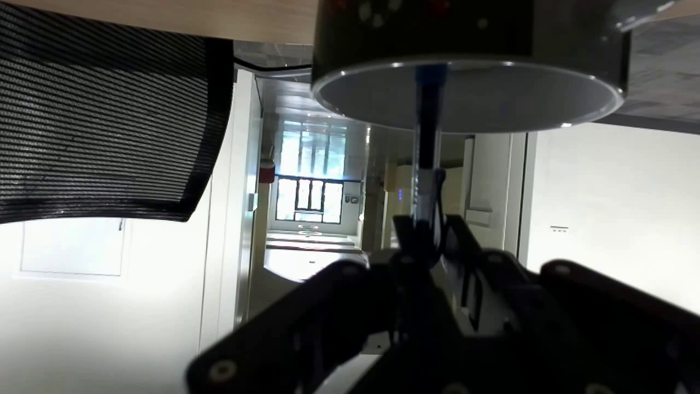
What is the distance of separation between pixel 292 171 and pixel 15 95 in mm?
4521

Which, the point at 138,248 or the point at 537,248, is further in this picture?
the point at 537,248

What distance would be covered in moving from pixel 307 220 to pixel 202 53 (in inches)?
173.60

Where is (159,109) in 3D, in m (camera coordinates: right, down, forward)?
(-0.285, -0.131, 0.590)

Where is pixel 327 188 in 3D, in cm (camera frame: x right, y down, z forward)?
(-32.4, -11.9, 502.4)

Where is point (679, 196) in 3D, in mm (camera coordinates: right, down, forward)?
(2692, -15, 3317)

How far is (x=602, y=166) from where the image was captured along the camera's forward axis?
127.99 inches

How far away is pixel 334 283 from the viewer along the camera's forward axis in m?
0.114

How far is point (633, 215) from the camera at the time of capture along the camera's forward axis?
3.259m

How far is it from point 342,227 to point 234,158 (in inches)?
93.20

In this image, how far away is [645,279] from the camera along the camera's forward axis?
325.4 cm

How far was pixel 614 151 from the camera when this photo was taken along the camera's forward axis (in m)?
3.273

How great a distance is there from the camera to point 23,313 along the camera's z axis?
99.87 inches

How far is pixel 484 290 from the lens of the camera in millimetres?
115

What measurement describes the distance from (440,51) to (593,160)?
3679 mm

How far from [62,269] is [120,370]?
0.754 m

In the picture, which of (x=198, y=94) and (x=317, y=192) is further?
(x=317, y=192)

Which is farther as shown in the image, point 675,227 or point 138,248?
point 675,227

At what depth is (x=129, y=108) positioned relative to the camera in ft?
1.785

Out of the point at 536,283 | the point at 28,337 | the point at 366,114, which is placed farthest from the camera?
the point at 28,337

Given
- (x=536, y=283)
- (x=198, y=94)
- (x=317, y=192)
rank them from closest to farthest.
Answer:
(x=536, y=283) → (x=198, y=94) → (x=317, y=192)

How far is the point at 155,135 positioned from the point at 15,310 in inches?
109.17

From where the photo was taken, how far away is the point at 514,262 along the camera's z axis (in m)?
0.127
